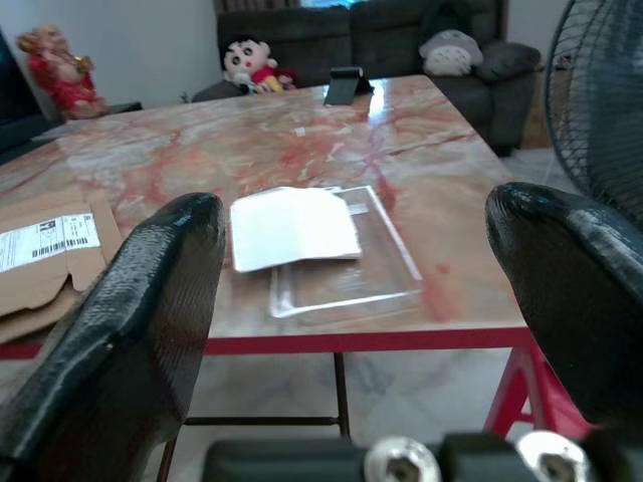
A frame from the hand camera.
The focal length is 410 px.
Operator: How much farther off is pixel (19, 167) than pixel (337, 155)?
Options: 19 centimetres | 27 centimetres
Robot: 19 centimetres
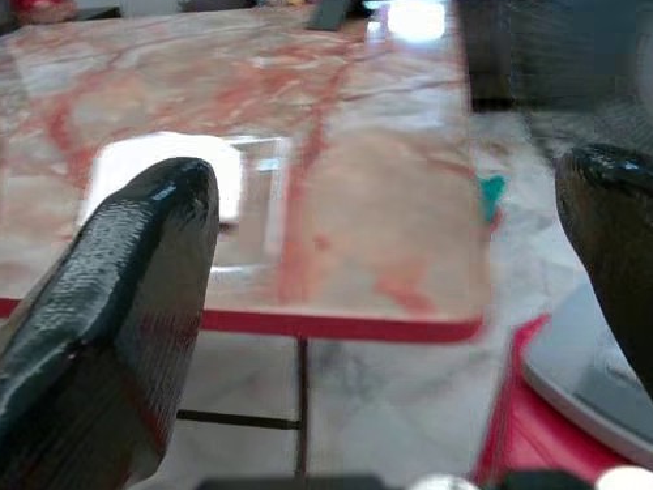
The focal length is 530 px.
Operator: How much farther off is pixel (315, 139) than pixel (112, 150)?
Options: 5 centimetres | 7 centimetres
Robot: 7 centimetres
